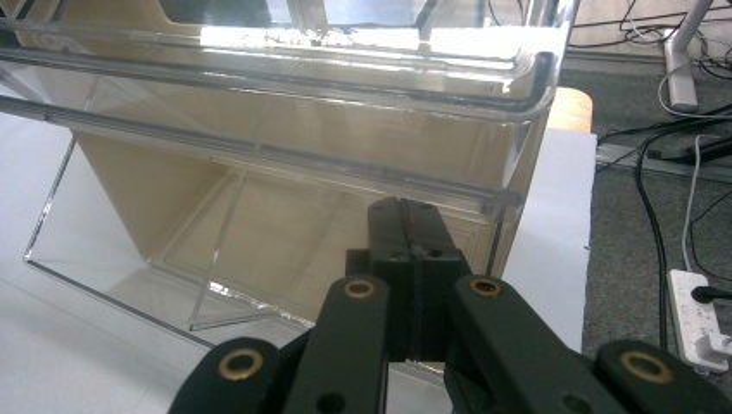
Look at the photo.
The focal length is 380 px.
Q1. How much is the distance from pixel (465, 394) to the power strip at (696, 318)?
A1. 1.091 meters

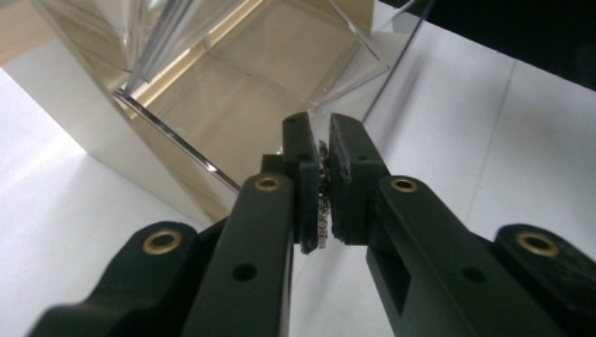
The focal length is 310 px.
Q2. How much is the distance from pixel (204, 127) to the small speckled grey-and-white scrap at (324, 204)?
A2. 0.169 meters

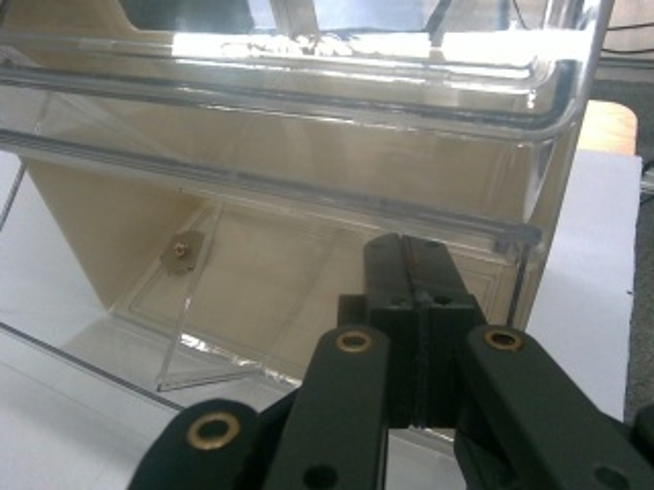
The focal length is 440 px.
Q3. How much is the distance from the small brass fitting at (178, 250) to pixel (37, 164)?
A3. 0.108 meters

